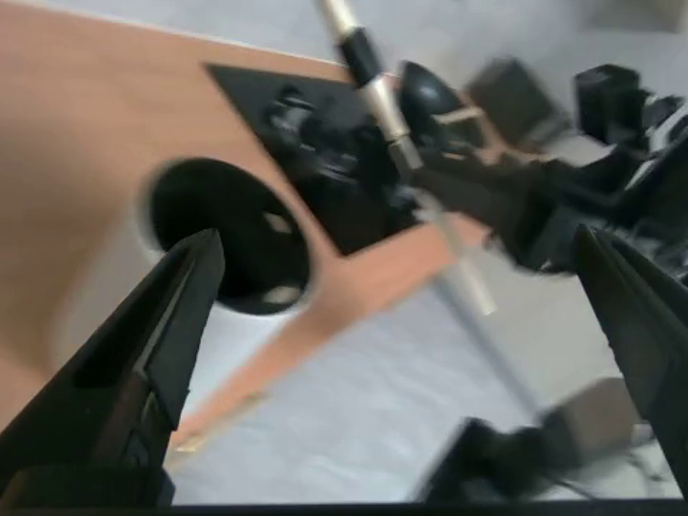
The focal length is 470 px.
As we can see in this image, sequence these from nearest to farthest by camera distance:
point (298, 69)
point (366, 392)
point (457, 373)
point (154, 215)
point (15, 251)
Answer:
1. point (154, 215)
2. point (15, 251)
3. point (298, 69)
4. point (366, 392)
5. point (457, 373)

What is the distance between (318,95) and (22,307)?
0.765m

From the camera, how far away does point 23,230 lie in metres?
0.447

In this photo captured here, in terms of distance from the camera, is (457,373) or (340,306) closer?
(340,306)

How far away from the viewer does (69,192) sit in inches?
19.74

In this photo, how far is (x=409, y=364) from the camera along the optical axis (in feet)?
6.854

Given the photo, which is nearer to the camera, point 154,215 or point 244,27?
point 154,215

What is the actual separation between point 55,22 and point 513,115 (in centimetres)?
166.4

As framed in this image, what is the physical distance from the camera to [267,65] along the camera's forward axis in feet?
3.111

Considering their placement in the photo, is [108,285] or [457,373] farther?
[457,373]

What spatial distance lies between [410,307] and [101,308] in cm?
198.7

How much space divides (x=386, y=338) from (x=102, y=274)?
1785mm

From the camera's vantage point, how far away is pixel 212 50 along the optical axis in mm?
848

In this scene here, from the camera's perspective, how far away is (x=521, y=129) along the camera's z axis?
1863 mm

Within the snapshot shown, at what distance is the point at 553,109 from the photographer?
1.760 meters

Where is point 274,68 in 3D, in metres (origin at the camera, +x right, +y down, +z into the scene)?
(-0.142, -0.391, 0.963)

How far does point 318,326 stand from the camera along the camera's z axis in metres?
0.654

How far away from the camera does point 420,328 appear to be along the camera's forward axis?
227.5cm

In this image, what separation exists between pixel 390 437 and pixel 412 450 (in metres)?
0.137

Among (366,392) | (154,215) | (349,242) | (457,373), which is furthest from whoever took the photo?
(457,373)

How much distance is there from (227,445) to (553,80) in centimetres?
204.3

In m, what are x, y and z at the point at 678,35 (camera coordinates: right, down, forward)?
(1.526, -1.017, 2.015)

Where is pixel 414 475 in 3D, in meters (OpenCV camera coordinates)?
(0.286, 0.869, 1.817)
